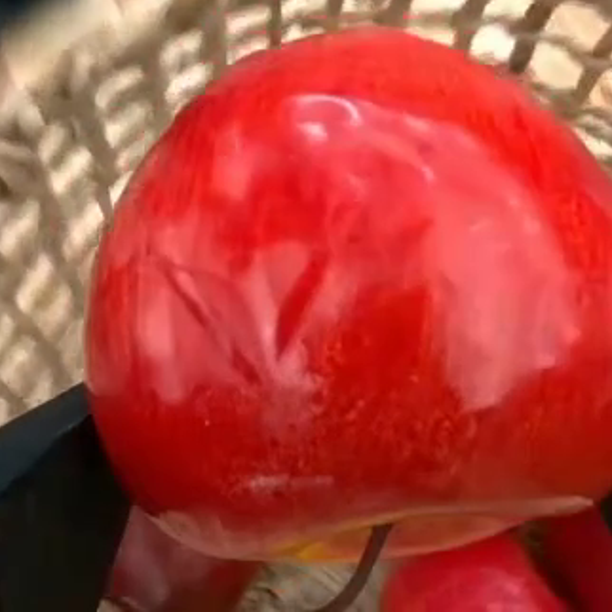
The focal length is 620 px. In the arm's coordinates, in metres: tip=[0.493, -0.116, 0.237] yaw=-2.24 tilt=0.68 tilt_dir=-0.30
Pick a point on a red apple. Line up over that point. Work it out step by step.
Red apple: pixel (371, 289)
Spot straight below the gripper: (365, 377)
Gap right in the picture ≈ 0.009 m
Gap up in the picture ≈ 0.005 m
Picture right, in the arm's axes = (cos(yaw), sin(yaw)) = (cos(-2.24), sin(-2.24)) = (-0.620, -0.784)
Picture up, in the arm's axes = (-sin(yaw), cos(yaw)) = (0.784, -0.620)
Move = gap right × picture right + gap up × picture up = 0.009 × (-0.620, -0.784) + 0.005 × (0.784, -0.620) = (-0.002, -0.010) m
Target = tip + move = (0.493, -0.116) + (-0.002, -0.010) = (0.491, -0.126) m
Length of the move = √((-0.002)² + (-0.010)²) = 0.010 m
Lined up before the move (within 0.02 m)? 0.010 < 0.02, so yes
